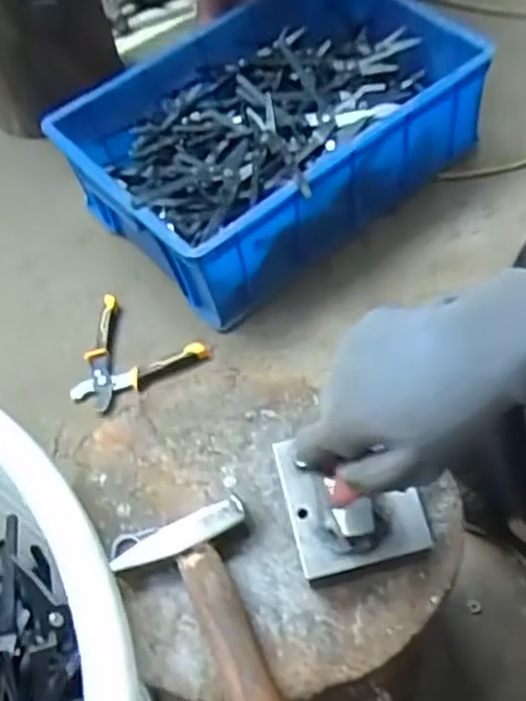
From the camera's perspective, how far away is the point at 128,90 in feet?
3.309

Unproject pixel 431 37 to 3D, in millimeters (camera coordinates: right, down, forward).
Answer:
(246, -441, 1040)

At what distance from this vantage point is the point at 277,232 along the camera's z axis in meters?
0.892

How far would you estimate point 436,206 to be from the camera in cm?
101.2

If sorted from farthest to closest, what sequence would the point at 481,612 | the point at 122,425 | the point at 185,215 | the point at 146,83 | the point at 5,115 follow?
the point at 5,115
the point at 146,83
the point at 185,215
the point at 481,612
the point at 122,425

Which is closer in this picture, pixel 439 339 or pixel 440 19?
pixel 439 339

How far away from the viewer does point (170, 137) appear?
963mm

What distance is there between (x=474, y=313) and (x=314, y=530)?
19.0 centimetres

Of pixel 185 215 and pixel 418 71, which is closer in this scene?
pixel 185 215

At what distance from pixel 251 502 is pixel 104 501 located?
0.102m

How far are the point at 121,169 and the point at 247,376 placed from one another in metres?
0.338

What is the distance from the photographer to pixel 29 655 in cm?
58.1

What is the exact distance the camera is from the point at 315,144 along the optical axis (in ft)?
3.011

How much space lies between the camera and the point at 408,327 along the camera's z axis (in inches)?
11.61

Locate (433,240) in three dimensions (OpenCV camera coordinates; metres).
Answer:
(0.241, -0.151, 0.977)

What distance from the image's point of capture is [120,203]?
89.8 centimetres

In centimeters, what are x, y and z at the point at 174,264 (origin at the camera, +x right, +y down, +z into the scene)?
(-10.4, -9.9, 87.2)

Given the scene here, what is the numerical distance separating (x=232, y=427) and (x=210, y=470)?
0.037 metres

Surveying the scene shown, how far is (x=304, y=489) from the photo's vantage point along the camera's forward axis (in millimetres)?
422

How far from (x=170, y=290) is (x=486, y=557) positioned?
0.569 m

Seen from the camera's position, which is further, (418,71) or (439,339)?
(418,71)

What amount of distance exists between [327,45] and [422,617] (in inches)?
32.83

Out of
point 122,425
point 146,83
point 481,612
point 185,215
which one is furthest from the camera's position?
point 146,83
